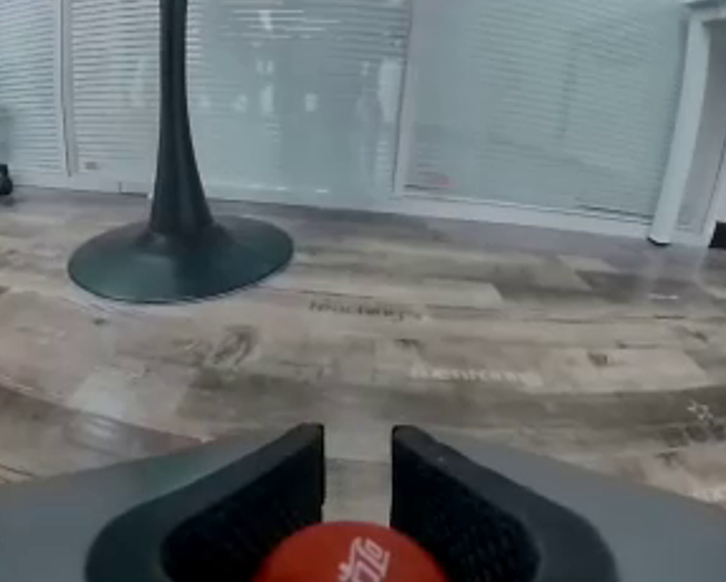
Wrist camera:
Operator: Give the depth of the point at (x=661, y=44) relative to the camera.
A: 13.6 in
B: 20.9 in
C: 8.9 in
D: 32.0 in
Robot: D
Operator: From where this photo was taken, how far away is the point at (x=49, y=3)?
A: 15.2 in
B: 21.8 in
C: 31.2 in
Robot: C
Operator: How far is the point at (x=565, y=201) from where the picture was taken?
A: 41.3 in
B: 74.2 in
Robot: A
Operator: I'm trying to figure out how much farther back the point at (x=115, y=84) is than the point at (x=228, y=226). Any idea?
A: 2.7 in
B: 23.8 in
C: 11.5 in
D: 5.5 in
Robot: D
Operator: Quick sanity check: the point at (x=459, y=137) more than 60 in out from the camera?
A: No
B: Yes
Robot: A
